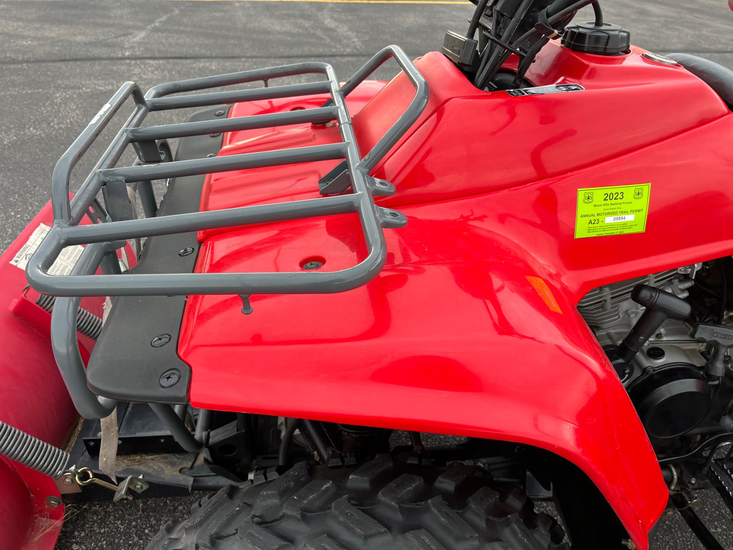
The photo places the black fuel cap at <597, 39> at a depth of 100.6 centimeters.
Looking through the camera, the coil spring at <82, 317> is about 106.7 centimeters away.
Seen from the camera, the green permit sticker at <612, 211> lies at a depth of 95.2 centimeters.
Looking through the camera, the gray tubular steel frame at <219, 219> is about 77.3 centimeters away.
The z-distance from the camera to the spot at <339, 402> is 78.8 centimeters.
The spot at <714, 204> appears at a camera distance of 95.9 centimeters.
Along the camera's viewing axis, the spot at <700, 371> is 107.3 centimeters out.
